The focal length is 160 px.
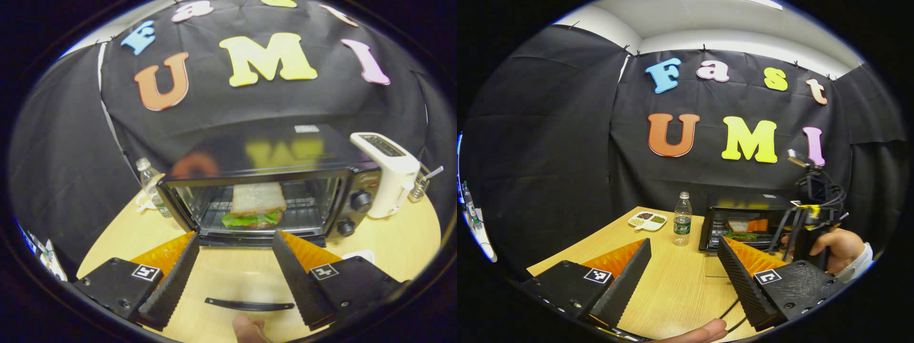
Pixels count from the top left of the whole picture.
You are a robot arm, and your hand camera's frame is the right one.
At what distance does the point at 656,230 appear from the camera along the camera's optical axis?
1.842 ft

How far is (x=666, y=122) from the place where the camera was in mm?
867

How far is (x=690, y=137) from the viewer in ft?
2.824

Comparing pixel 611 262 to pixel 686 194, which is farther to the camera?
pixel 686 194

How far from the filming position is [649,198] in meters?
0.892

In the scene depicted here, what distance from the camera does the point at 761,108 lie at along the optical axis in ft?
2.600

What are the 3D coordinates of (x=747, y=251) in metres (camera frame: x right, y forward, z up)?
(0.052, 0.105, -0.076)

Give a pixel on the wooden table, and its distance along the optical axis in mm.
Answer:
(670, 286), 268 mm

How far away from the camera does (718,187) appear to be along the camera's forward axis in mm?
839

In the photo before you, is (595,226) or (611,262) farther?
(595,226)

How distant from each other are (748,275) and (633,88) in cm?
111.0

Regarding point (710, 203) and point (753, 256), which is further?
point (710, 203)

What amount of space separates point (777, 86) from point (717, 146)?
674 mm

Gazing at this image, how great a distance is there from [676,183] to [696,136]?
32.8 centimetres

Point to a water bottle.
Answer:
(682,223)

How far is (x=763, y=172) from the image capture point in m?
0.795

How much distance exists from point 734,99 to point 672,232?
2.985 feet

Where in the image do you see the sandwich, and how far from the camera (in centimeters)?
(739, 225), 46.9 centimeters

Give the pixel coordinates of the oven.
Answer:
[719,223]

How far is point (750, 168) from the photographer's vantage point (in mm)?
813

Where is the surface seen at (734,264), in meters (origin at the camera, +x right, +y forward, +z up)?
(0.037, 0.090, -0.080)
